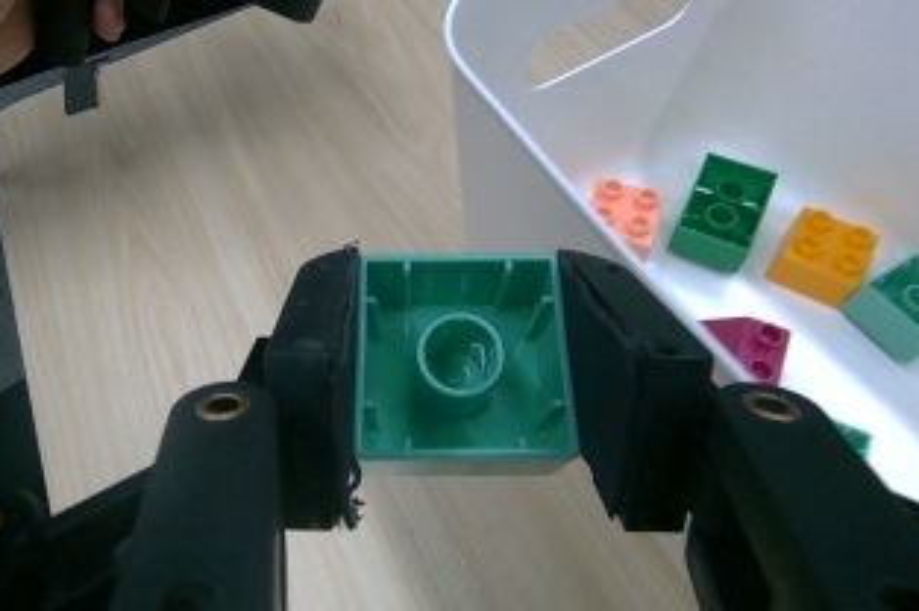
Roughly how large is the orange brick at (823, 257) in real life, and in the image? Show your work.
True span ≈ 3.5 cm
Edges: (807, 296), (840, 220)
Span in the image = √((840 − 807)² + (296 − 220)²) = 83 px
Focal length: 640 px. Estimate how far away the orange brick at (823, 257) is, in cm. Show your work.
Depth = focal length × true span / span in the image = 640 × 3.5 / 83 = 27.0 cm
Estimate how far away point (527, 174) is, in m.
0.165
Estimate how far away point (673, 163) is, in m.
0.324
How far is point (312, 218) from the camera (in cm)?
34.1
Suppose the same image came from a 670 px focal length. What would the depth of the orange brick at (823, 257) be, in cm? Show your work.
Depth = focal length × true span / span in the image = 670 × 3.5 / 83 = 28.3 cm
